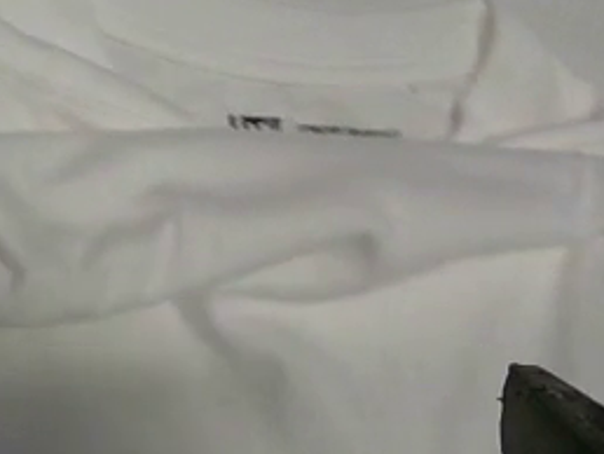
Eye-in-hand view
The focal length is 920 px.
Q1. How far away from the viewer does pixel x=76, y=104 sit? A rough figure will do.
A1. about 278 mm

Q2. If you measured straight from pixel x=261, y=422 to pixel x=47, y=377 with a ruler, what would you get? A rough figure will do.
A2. about 75 mm

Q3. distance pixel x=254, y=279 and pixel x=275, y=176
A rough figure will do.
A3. about 35 mm

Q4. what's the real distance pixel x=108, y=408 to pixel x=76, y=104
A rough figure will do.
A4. about 94 mm

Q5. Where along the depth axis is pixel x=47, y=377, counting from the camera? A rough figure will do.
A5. about 275 mm

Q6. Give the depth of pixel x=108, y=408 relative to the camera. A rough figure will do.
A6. about 284 mm

